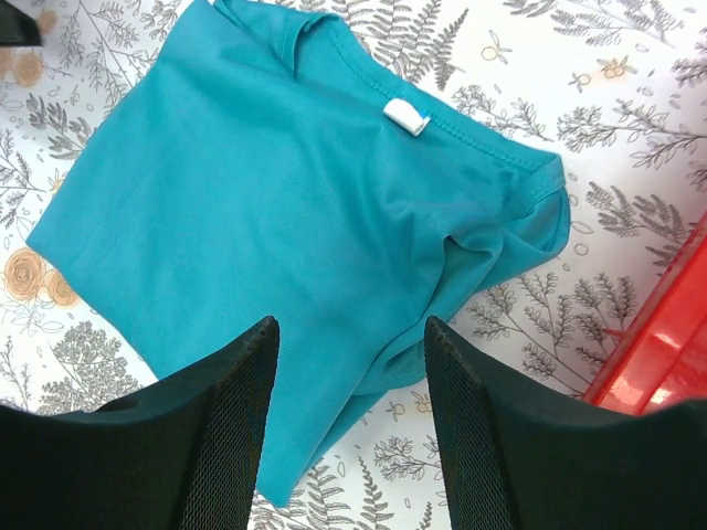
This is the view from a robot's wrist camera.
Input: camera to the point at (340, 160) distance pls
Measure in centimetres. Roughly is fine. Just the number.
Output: 22
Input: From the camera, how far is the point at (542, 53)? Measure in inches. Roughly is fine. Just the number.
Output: 9
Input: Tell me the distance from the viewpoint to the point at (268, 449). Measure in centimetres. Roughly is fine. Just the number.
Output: 22
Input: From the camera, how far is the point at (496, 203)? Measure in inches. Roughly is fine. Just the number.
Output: 9
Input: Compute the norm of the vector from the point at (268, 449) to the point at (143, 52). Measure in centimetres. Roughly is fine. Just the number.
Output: 28
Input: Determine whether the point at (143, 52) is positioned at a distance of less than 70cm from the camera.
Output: Yep
